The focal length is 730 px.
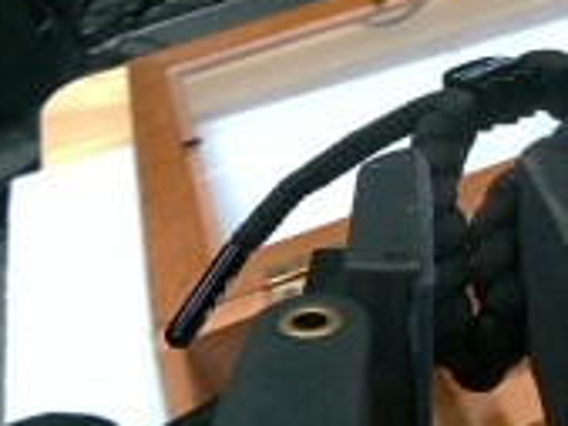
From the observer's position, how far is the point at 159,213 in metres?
0.247

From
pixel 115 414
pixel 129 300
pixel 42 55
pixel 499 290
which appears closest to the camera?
pixel 499 290

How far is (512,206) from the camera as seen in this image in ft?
0.337

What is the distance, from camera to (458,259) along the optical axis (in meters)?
0.099

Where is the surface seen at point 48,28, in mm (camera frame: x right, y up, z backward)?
(-487, 391, -1688)

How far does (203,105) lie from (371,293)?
0.260 metres

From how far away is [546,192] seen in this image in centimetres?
9.1

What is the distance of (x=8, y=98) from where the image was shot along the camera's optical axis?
1.599 meters

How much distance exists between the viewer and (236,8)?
6.149 feet

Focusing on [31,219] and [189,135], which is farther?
[31,219]

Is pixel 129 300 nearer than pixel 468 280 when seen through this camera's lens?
No

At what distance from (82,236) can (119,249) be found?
0.064 feet

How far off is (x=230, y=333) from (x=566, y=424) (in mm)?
123

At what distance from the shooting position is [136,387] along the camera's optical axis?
250 mm

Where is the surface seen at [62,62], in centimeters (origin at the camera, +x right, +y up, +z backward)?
(-45.0, 31.4, -165.1)

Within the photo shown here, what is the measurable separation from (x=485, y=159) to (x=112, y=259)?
0.492 ft

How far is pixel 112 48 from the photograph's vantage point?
6.093 feet

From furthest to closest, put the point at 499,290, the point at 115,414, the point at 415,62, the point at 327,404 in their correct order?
the point at 415,62
the point at 115,414
the point at 499,290
the point at 327,404

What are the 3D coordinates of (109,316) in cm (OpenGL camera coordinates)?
(-6.1, -3.8, -27.6)

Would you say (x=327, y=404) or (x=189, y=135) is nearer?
(x=327, y=404)

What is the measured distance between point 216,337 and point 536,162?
0.113 meters

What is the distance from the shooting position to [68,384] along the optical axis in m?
0.258

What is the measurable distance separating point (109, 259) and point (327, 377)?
241 mm
